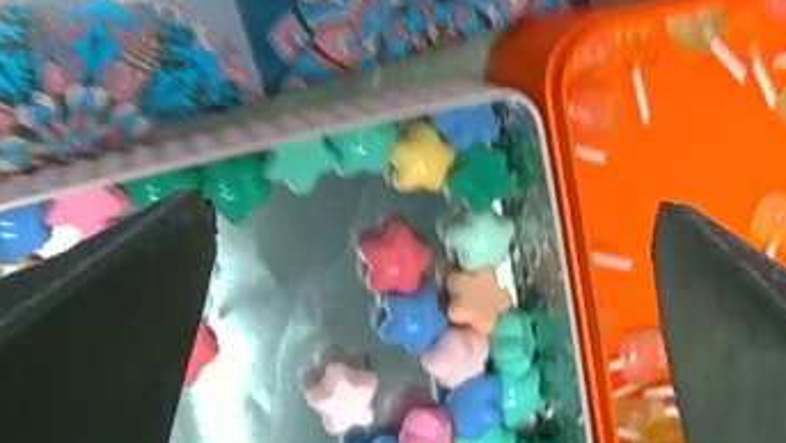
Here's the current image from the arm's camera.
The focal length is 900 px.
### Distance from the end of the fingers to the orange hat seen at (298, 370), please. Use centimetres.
not in view

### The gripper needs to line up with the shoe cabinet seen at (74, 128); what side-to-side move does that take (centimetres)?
no shoe cabinet visible

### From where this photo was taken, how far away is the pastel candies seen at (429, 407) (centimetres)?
31.7 cm

